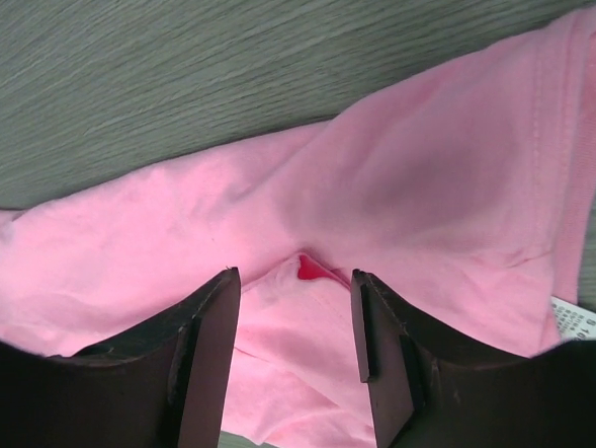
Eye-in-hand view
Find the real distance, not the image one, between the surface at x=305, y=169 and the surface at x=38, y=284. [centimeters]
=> About 30 cm
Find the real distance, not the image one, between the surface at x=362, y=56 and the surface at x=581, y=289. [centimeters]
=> About 13 cm
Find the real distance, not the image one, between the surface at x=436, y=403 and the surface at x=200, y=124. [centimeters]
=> About 20 cm
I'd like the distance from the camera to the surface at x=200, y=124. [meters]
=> About 0.22 m
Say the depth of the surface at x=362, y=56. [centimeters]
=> About 17 cm
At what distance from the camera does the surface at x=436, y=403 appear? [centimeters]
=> About 6 cm
